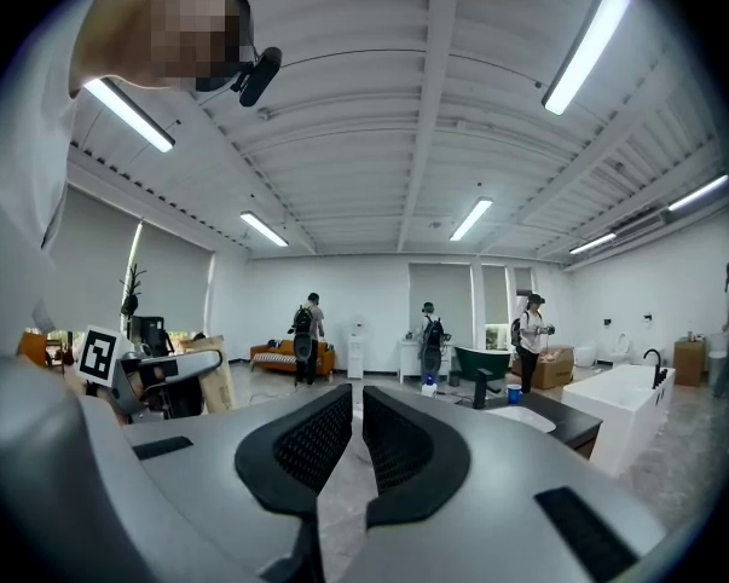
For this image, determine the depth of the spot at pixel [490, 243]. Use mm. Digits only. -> 3321
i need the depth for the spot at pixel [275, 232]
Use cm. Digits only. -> 271.1
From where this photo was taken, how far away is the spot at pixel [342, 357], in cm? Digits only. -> 377.3
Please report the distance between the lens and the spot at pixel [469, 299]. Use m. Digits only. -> 3.902
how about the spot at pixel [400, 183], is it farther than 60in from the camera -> yes
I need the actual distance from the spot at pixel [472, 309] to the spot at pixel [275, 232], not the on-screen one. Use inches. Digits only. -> 168.9
